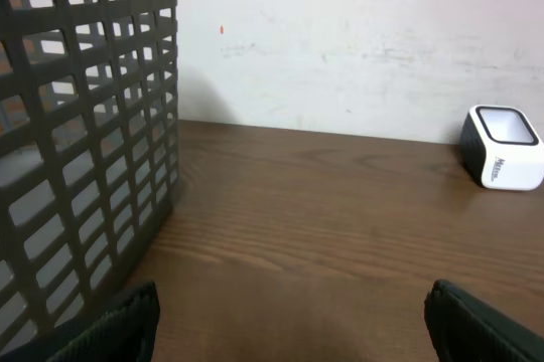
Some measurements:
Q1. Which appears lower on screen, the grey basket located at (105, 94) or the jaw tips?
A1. The jaw tips.

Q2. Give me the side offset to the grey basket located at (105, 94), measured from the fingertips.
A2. Left: 120mm.

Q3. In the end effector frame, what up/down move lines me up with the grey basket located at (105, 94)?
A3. Up: 31mm.

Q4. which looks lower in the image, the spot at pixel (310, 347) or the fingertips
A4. The spot at pixel (310, 347).

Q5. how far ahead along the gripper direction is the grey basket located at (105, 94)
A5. 143mm.

